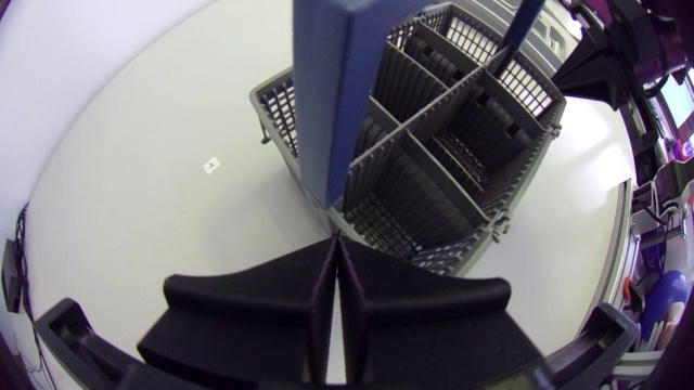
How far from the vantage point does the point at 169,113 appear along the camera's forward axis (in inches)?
10.79

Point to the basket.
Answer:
(434, 152)

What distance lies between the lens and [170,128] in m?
0.265

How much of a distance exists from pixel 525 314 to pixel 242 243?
1.040 feet

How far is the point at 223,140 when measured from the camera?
0.256 m

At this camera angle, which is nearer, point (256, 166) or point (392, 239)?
point (392, 239)

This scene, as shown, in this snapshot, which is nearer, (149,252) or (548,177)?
(149,252)

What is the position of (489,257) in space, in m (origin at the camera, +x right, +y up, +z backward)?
(0.157, -0.083, -0.209)

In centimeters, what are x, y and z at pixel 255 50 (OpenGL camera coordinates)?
(-11.9, 18.5, -31.2)

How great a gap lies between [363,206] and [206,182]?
166 mm

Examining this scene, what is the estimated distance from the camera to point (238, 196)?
0.763 ft

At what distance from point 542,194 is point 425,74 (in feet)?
0.740

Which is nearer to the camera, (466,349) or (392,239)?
(466,349)

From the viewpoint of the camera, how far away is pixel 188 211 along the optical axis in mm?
226

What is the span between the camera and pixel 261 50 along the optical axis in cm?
31.1

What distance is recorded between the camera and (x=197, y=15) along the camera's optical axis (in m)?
0.368

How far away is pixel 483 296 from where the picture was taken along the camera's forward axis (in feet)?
0.121

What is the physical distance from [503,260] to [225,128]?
0.345 meters
